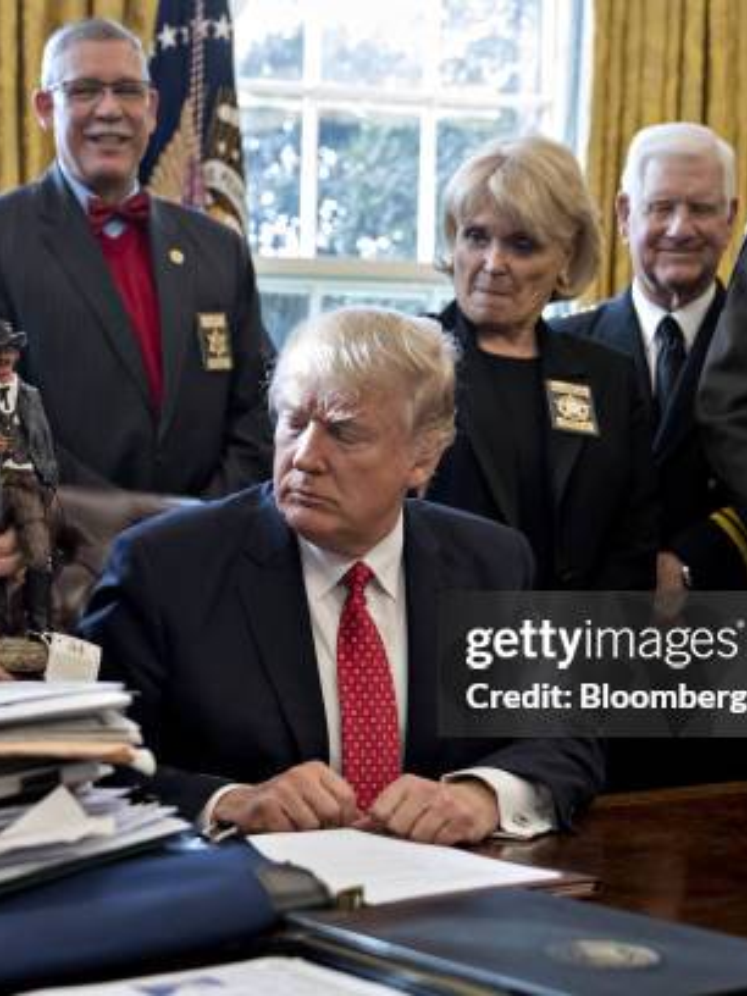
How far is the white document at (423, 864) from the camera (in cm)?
208.4
